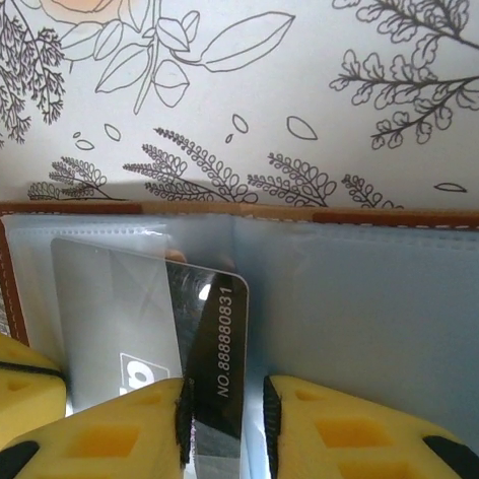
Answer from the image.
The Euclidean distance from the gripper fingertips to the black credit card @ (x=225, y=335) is 0.6 in.
